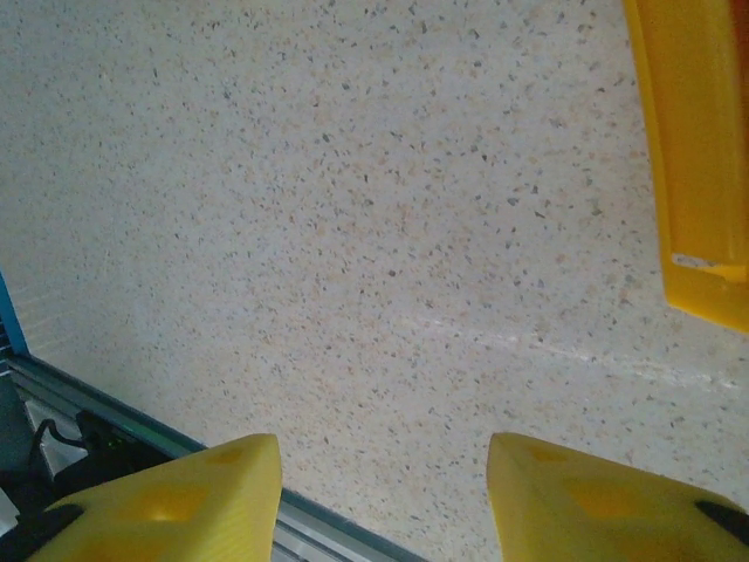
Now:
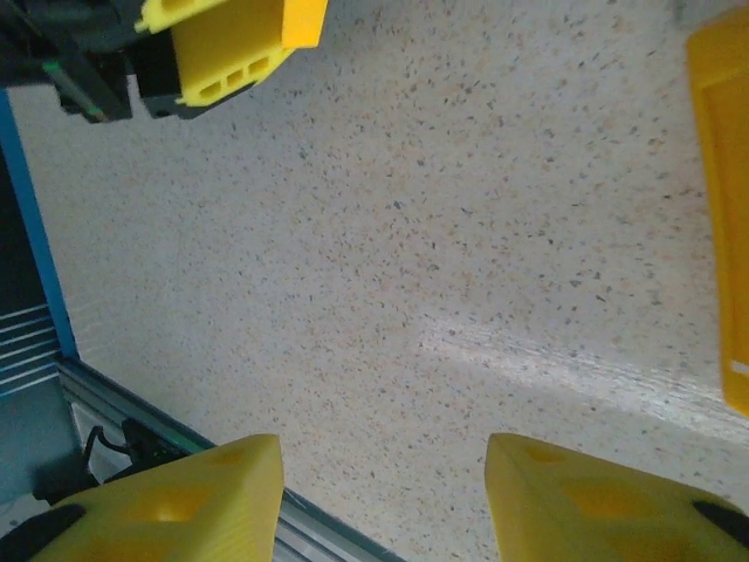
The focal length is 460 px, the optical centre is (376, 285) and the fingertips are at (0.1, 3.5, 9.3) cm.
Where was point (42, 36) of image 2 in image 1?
out of view
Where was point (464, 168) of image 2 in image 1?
[390, 85]
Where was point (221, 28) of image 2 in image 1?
out of view
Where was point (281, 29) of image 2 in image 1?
out of view
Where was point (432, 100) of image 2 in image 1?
[352, 12]
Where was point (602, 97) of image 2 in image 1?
out of view
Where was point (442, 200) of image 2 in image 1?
[371, 126]
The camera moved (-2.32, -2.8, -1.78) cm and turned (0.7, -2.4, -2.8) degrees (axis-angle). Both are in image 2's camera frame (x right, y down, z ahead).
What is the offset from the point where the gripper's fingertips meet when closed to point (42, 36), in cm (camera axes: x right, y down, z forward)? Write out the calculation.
Match in image 1: out of view, so can't triangulate
Depth by eye ≈ 13.4 cm
Right of the camera = (x − centre x) × depth ÷ focal length = (42 − 376) × 13.4 ÷ 460 = -9.7 cm
Down from the camera = (y − centre y) × depth ÷ focal length = (36 − 285) × 13.4 ÷ 460 = -7.3 cm
Offset = (right, down, depth) − fingertips = (-9.7, -7.3, 13.4) − (0.1, 3.5, 9.3) = (-9.8, -10.8, 4.1) cm
If I closed now, would that point be between the fingertips? no
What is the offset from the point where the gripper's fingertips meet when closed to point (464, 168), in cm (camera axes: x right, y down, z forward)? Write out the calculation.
Match in image 1: (390, 85)
Lens distortion: small
Corrected for the turn = (390, 85) rotated by (-0.7, 2.4, 2.8) degrees = (419, 93)
Parallax in y = 93 − 168 = -75 px
Pixels from centre = 93 − 285 = -192 px
Depth = (focal length × move down − pixels from centre × move ahead) ÷ parallax = (460 × (-2.8) − (-192) × (-1.78)) ÷ (-75) = (-1288 − 341.76) ÷ (-75) = -1629.76 ÷ (-75) = 21.7 cm
Right of the camera = (x − centre x) × depth ÷ focal length = (464 − 376) × 21.7 ÷ 460 = 4.2 cm
Down from the camera = (y − centre y) × depth ÷ focal length = (168 − 285) × 21.7 ÷ 460 = -5.5 cm
Offset = (right, down, depth) − fingertips = (4.2, -5.5, 21.7) − (0.1, 3.5, 9.3) = (4.1, -9.0, 12.4) cm
If I closed now, would that point be between the fingertips? no
